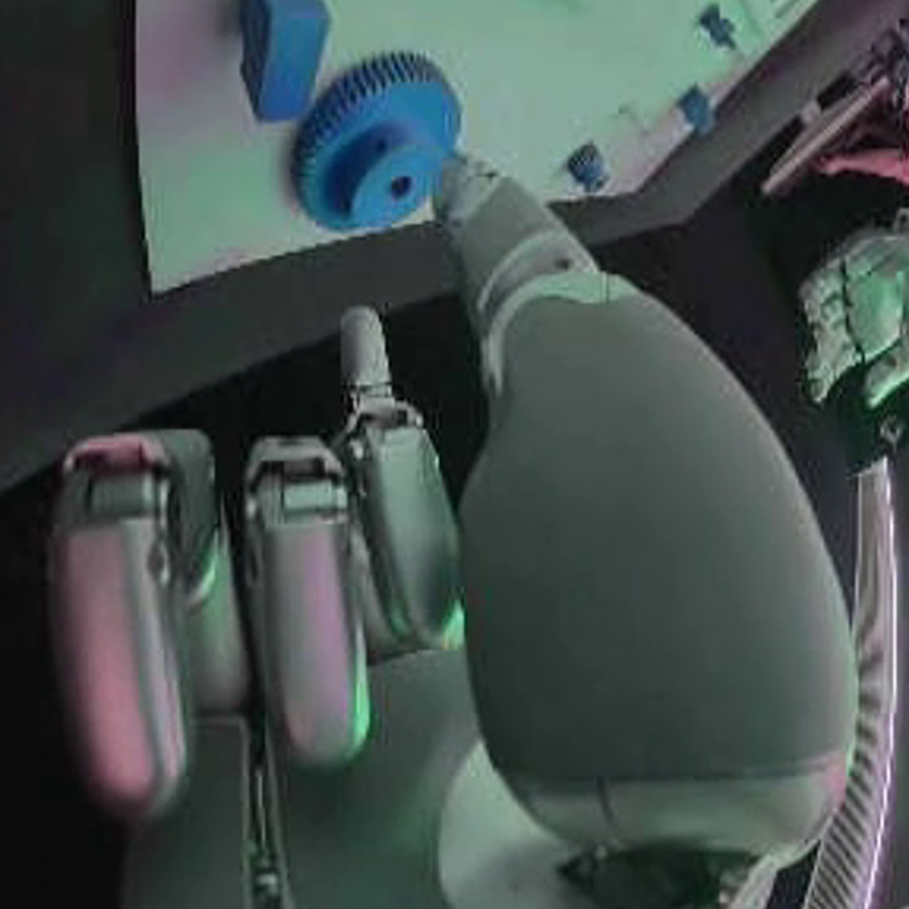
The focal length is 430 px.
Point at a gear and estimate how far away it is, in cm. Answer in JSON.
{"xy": [380, 143], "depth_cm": 11.9}
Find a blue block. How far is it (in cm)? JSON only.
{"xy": [282, 26], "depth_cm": 6.2}
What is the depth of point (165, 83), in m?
0.07
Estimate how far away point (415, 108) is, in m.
0.12
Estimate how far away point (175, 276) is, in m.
0.13
